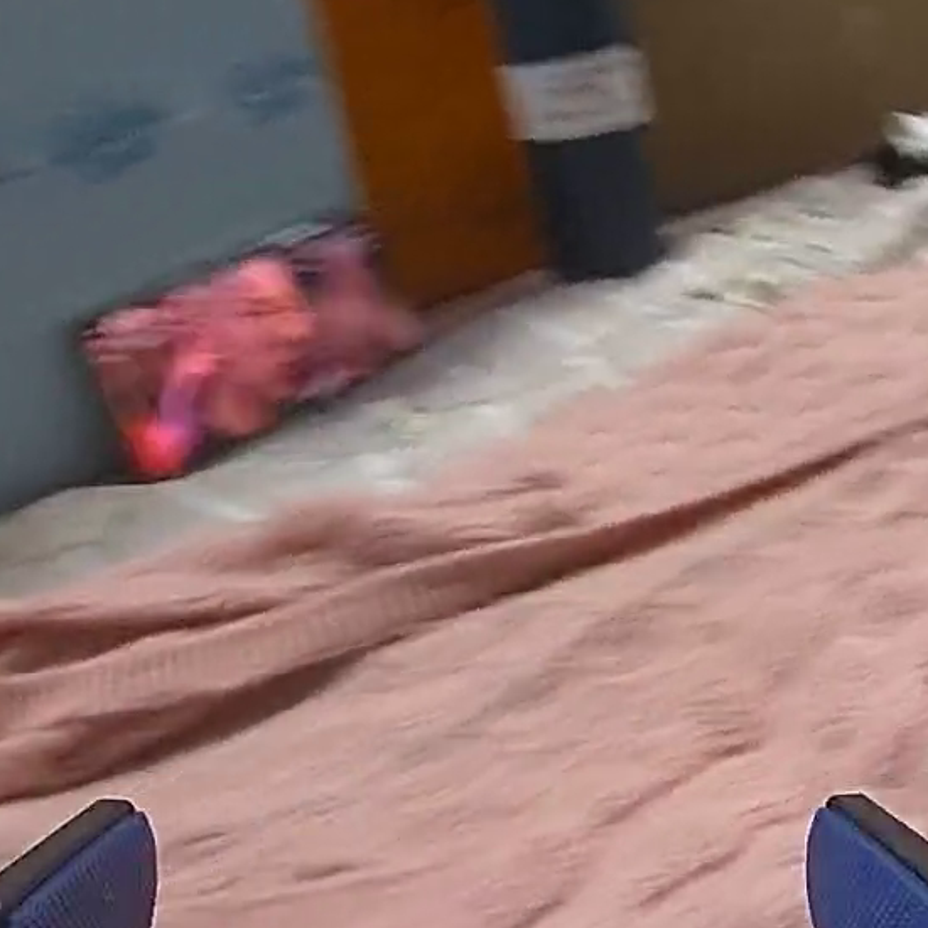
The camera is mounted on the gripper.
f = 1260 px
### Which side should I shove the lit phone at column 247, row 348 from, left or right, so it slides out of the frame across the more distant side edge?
left

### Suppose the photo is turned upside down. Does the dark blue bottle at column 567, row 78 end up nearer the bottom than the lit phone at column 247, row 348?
yes

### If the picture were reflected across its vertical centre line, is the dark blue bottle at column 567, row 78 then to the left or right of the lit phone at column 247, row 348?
left

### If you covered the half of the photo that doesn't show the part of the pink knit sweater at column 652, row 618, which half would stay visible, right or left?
right

